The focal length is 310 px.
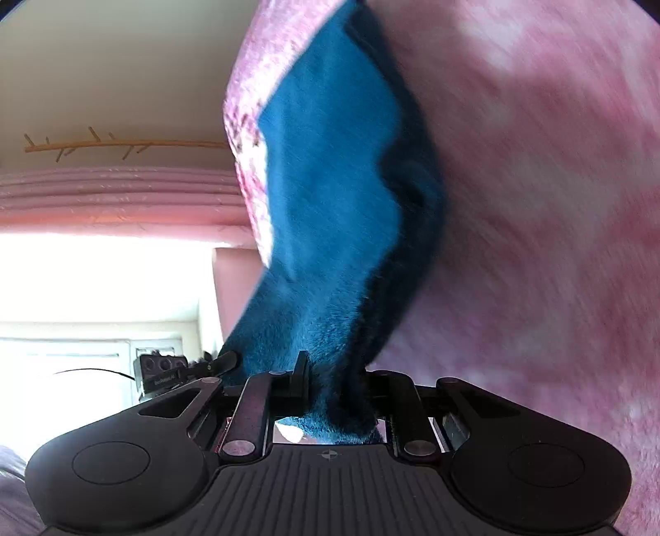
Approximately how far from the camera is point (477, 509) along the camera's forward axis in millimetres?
41

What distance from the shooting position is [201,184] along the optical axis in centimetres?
134.1

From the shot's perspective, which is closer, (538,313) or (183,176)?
(538,313)

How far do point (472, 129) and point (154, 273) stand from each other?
5.188ft

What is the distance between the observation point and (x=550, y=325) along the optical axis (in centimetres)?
14.8

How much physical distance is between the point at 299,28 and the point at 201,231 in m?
0.940

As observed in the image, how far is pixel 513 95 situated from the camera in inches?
5.94

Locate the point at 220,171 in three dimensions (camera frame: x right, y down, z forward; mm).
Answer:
(-593, -616, 1471)

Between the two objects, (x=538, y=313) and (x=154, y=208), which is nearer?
(x=538, y=313)

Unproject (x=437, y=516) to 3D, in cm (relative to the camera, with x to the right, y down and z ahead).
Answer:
(1.9, 4.0, 4.1)

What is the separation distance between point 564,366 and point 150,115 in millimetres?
1954

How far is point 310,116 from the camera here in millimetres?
280

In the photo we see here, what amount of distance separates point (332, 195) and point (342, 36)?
0.560 ft

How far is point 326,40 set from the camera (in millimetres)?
239

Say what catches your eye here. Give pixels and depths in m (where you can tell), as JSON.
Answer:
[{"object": "bright window", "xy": [103, 280]}, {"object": "pink bedspread", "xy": [536, 205], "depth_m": 0.153}]

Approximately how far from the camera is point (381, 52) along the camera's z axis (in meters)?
0.225

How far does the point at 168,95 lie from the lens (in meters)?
1.272

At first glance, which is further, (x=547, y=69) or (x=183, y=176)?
(x=183, y=176)
